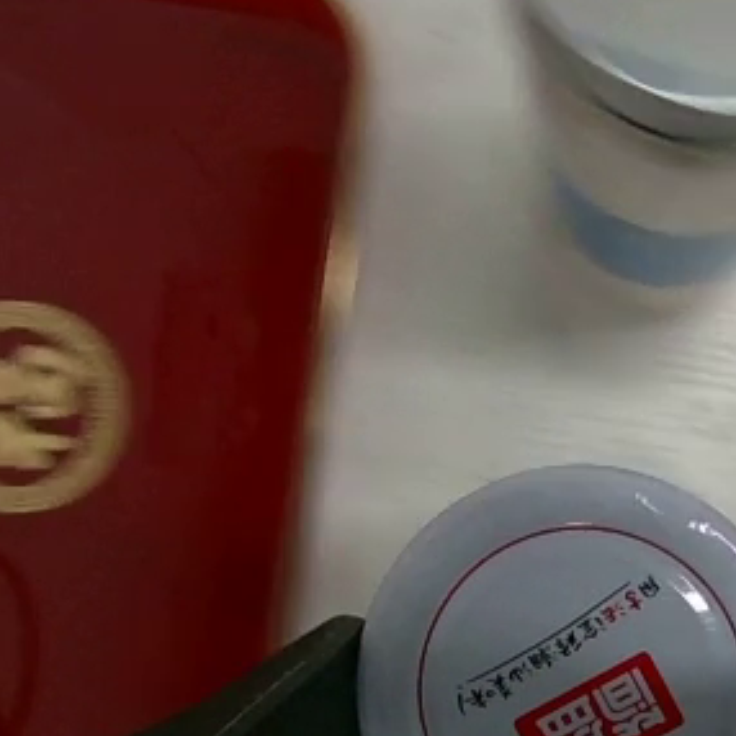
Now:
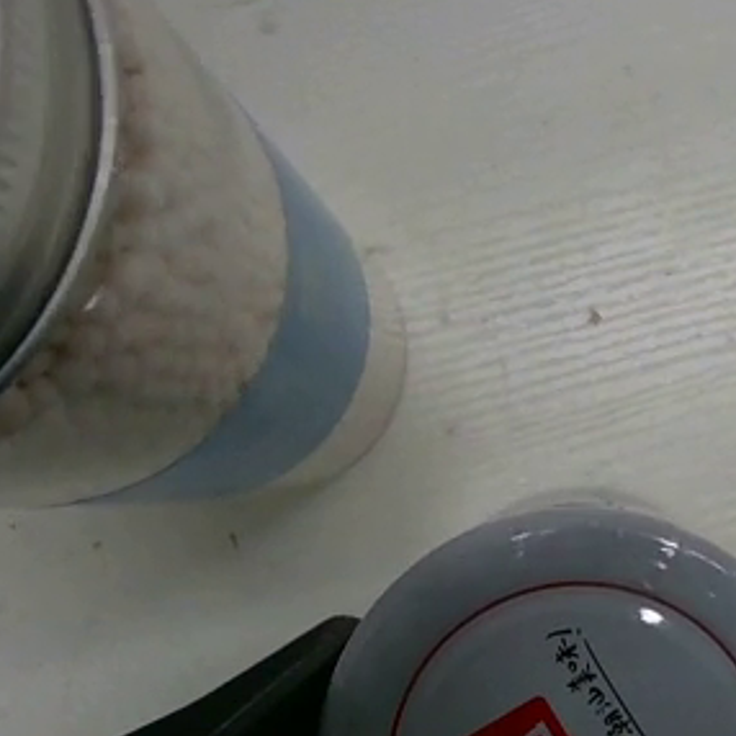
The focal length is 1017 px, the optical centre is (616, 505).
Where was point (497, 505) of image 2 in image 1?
out of view
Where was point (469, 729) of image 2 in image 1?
out of view
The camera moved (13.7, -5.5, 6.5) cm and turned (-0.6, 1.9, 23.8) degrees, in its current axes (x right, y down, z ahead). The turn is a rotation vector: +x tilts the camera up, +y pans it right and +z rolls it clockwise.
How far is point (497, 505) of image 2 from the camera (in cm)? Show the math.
Match in image 1: out of view, so can't triangulate
Depth by eye ≈ 20.8 cm
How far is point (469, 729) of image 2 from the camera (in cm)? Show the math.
Match in image 1: out of view, so can't triangulate
Depth by eye ≈ 11.3 cm
